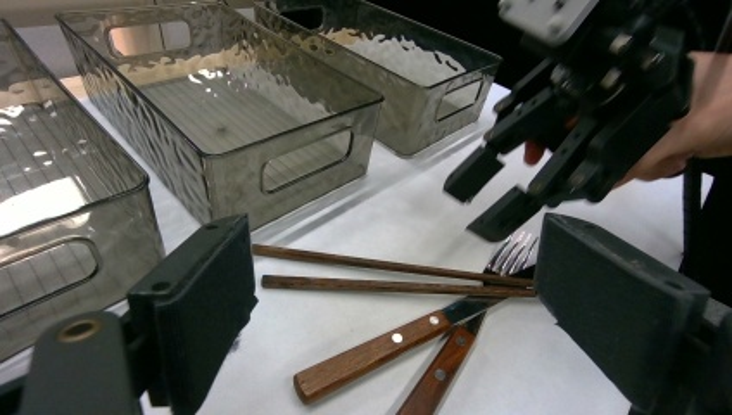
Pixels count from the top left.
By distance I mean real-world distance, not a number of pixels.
### What's the distance between the spot at (451, 381) and the spot at (639, 381)?
roughly 15.2 centimetres

### What distance separates the spot at (639, 381) from the camera?
roughly 6.7 centimetres

### What's the camera's distance to the spot at (387, 120)?
roughly 36.8 centimetres

### In this picture, how far from the camera is the spot at (451, 381)?
roughly 20.5 centimetres

### Would you say the spot at (513, 253) lies more than 10 centimetres from where the camera is?
yes

### What depth would a depth sensor at the camera report for the spot at (363, 120)?
roughly 29.2 centimetres

### i need the depth for the spot at (159, 40)
roughly 39.5 centimetres

### Range to the spot at (206, 293)?
roughly 7.2 centimetres

